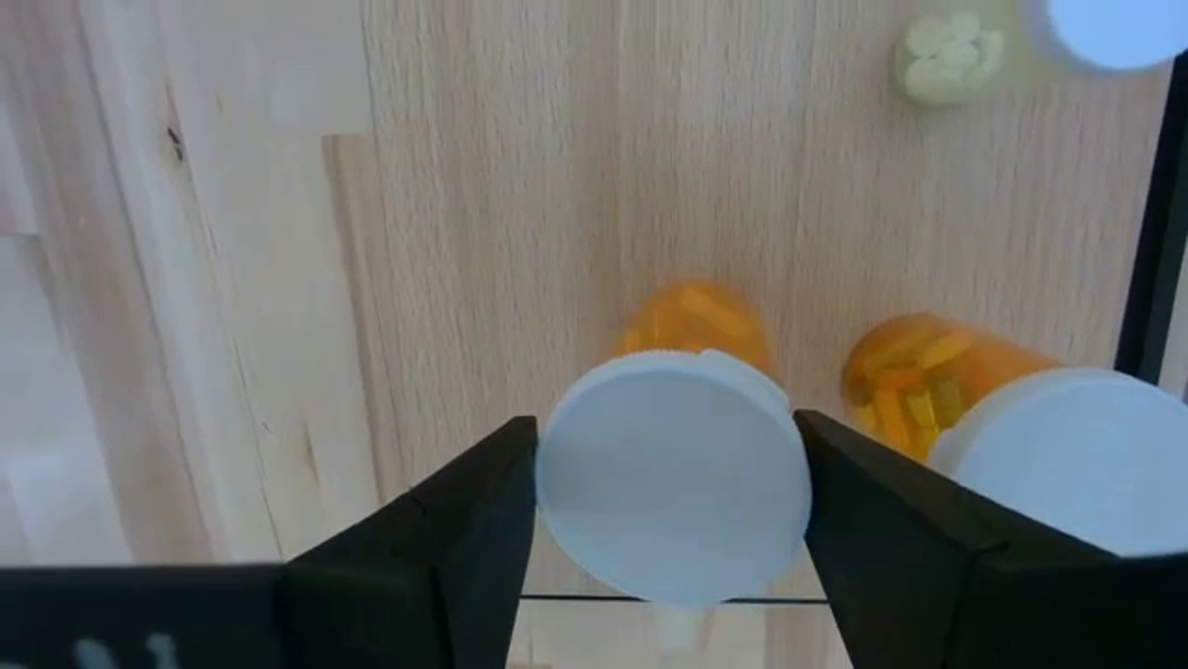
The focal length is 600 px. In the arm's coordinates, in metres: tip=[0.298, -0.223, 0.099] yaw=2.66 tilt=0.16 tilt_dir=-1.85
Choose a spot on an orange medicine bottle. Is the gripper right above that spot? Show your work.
Orange medicine bottle: pixel (691, 326)
Spot straight below the gripper: (658, 440)
Error right in the image ~ 0.011 m
Error up in the image ~ 0.011 m
Image right, in the arm's axes = (cos(yaw), sin(yaw)) = (cos(2.66), sin(2.66)) = (-0.886, 0.463)
Image up, in the arm's axes = (-sin(yaw), cos(yaw)) = (-0.463, -0.886)
Move = error right * image right + error up * image up = 0.011 * (-0.886, 0.463) + 0.011 * (-0.463, -0.886) = (-0.015, -0.005) m
Goal = tip + move = (0.298, -0.223) + (-0.015, -0.005) = (0.283, -0.228) m
Length of the move = sqrt((-0.015)**2 + (-0.005)**2) = 0.016 m
Lined up (within 0.02 m)? 0.016 < 0.02, so yes
